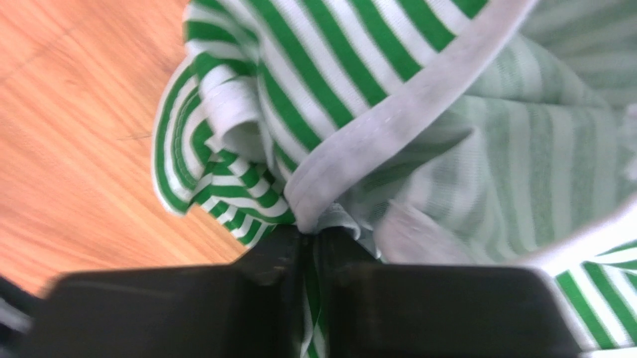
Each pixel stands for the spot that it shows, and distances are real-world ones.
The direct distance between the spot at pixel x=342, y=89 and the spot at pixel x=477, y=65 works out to 58 millimeters.
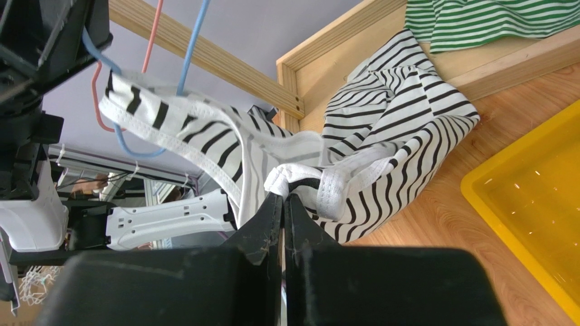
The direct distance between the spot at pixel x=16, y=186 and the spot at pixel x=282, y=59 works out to 512 millimeters.
